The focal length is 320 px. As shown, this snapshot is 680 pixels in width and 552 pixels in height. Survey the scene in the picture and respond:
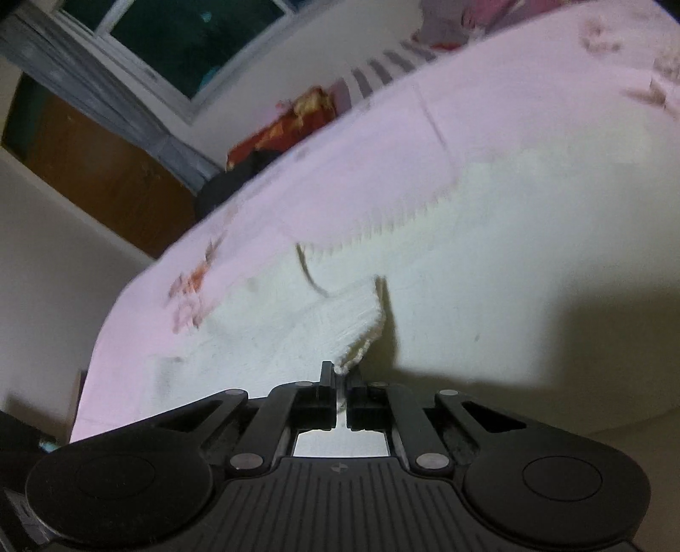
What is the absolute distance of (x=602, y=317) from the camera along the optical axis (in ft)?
0.361

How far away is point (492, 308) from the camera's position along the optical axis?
151 mm

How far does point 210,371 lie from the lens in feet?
0.922

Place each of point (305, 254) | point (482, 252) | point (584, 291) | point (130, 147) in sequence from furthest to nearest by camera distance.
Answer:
1. point (130, 147)
2. point (305, 254)
3. point (482, 252)
4. point (584, 291)

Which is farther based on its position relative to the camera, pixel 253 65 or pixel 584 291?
pixel 253 65

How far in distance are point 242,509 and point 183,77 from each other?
7.036ft

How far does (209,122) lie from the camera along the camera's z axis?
63.46 inches

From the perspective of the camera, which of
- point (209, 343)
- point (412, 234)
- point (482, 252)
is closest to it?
point (482, 252)

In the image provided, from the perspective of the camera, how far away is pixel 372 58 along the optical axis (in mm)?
1352

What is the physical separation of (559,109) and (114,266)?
2.854 metres

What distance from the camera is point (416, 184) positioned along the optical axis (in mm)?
232

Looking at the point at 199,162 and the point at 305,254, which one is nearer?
the point at 305,254

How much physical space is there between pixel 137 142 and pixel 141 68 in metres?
0.498

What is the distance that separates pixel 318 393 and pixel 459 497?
0.063 metres

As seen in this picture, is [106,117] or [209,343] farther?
[106,117]

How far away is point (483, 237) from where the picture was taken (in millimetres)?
173

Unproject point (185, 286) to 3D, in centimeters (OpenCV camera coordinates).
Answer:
(-21.8, -1.1, 41.0)

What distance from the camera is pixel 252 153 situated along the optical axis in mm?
1058

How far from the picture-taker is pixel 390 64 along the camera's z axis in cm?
116.6

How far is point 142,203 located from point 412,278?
240.6 centimetres

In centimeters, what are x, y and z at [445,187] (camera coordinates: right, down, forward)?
(7.7, -7.8, 21.2)

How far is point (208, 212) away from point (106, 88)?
1263mm

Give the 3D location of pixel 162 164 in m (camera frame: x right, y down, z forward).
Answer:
(-1.102, -0.812, 1.636)
